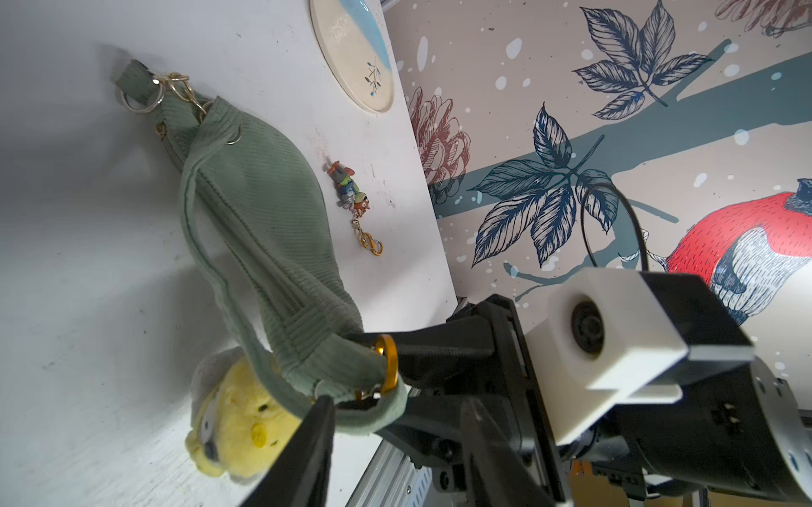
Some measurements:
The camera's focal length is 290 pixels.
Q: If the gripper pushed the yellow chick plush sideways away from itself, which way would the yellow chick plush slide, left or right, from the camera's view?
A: left
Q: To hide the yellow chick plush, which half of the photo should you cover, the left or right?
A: left
